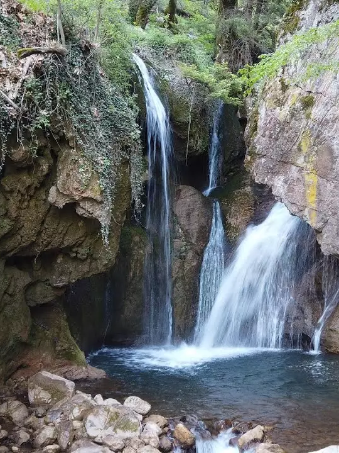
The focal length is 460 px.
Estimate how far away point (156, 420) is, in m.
6.938
